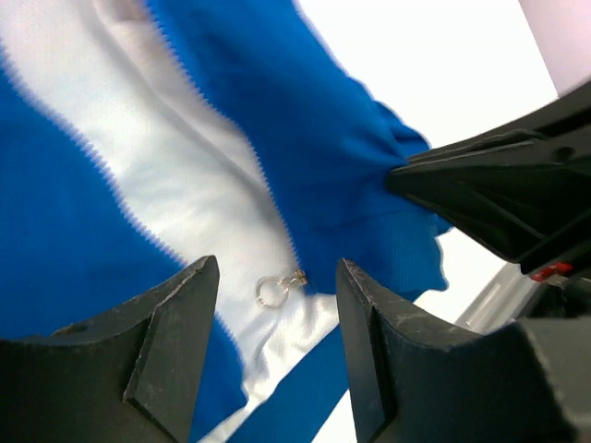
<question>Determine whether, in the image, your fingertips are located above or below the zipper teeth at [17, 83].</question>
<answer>below</answer>
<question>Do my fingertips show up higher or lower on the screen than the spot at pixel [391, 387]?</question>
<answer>higher</answer>
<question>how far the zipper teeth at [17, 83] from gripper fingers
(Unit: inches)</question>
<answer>7.0</answer>
